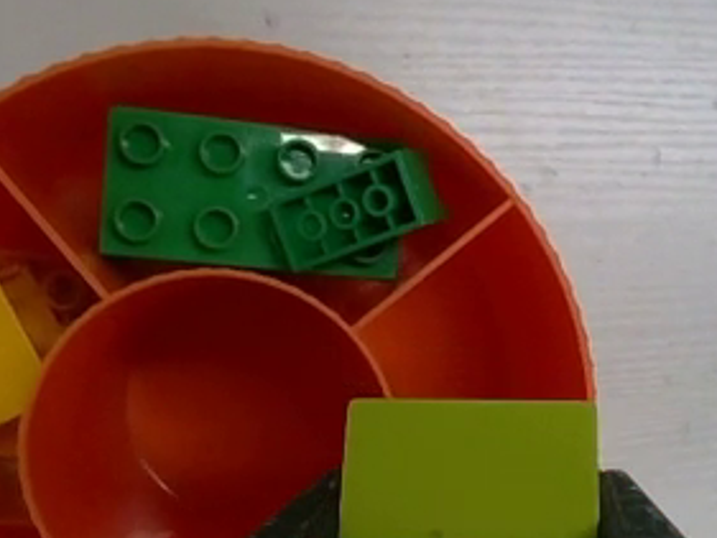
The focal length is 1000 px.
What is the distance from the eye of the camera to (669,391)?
0.296 metres

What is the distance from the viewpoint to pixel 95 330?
177 mm

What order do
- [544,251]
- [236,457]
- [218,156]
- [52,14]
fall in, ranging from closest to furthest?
[544,251] < [218,156] < [236,457] < [52,14]

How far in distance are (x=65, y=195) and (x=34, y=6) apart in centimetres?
8.7

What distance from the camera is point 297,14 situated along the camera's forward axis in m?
0.293

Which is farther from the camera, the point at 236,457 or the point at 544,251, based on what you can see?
the point at 236,457

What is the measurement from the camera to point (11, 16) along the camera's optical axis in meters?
0.288

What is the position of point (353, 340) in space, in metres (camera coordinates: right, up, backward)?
(-0.001, -0.012, -0.172)

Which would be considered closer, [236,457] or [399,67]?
[236,457]

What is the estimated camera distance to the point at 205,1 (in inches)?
11.48

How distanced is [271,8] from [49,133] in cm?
9.8

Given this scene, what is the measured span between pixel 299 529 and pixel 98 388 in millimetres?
108

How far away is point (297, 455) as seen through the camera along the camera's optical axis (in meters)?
0.265

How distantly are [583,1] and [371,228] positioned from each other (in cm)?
12.9

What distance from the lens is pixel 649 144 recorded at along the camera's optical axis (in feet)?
0.979

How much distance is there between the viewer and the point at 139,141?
0.220 m

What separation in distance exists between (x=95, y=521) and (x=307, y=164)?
85 millimetres

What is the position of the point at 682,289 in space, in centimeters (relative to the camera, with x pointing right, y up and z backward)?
(9.9, -0.6, -29.8)

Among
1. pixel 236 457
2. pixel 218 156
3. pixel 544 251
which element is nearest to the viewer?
pixel 544 251

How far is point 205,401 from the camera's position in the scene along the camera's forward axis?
0.868 feet

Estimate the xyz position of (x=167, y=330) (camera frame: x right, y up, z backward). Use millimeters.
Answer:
(-48, -16, -262)

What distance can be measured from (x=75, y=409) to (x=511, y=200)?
0.299 feet

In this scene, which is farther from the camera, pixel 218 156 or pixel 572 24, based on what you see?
pixel 572 24
